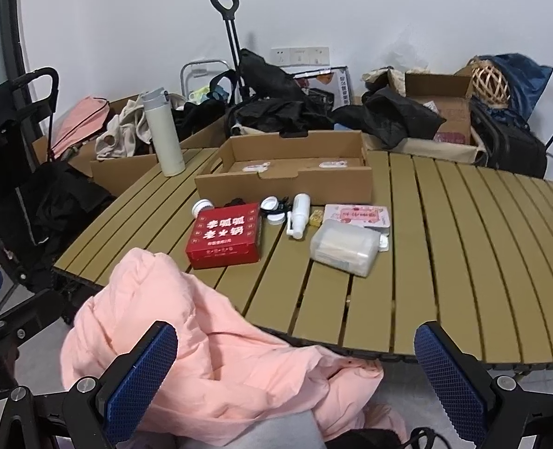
What distance is point [312, 82] from the camera at? No need to be exact. about 102 cm
Given point [167, 148] and point [219, 40], return the one farther from the camera. point [219, 40]
Measure how far point [152, 39] and point [502, 82] are from each other. No need to be exact. about 158 cm
Estimate the camera's range to point [502, 82]. No need to be exact. about 70 cm
Guess how far point [191, 432] is from the lens. No need to be exact. about 19 cm
Give the depth of point [190, 283] relative to the camera. No need to be exact. about 31 cm
What depth does the camera see point [152, 39] at? No need to be exact. about 115 cm
